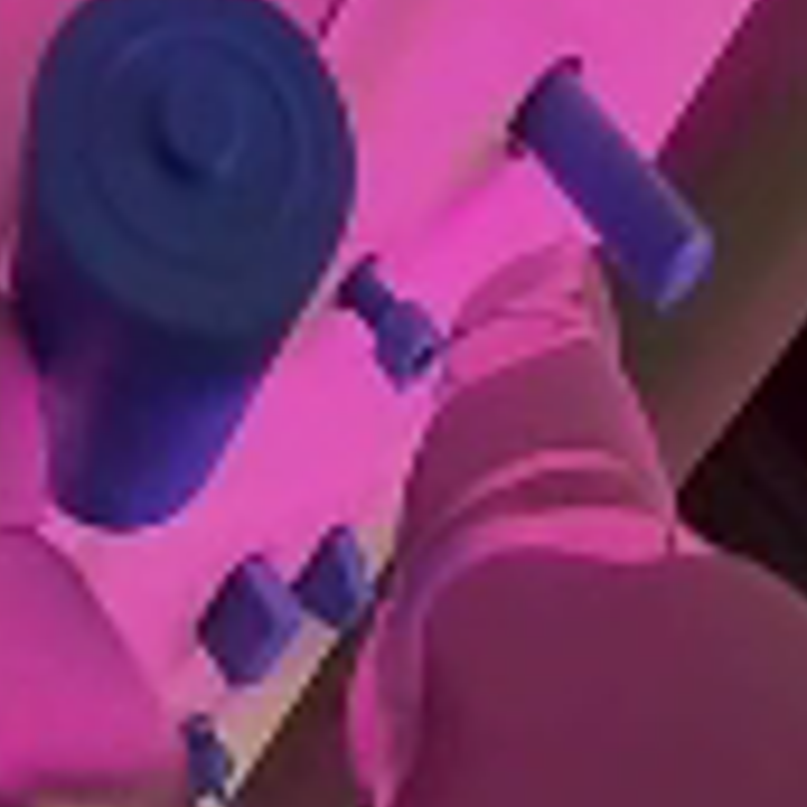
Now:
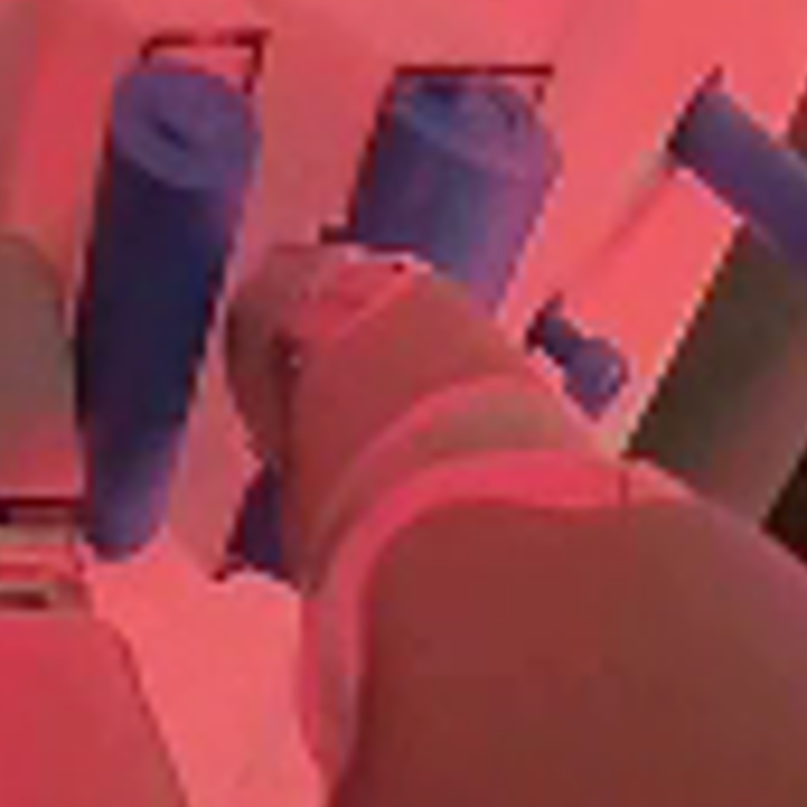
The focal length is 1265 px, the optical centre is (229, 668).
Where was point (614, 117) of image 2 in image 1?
[451, 69]
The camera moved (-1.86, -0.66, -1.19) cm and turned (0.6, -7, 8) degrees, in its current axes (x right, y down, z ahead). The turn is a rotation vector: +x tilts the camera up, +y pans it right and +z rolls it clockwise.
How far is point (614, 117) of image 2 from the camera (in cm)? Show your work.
In image 1: (451, 69)
Lens distortion: too large to triangulate
Depth: about 22.5 cm
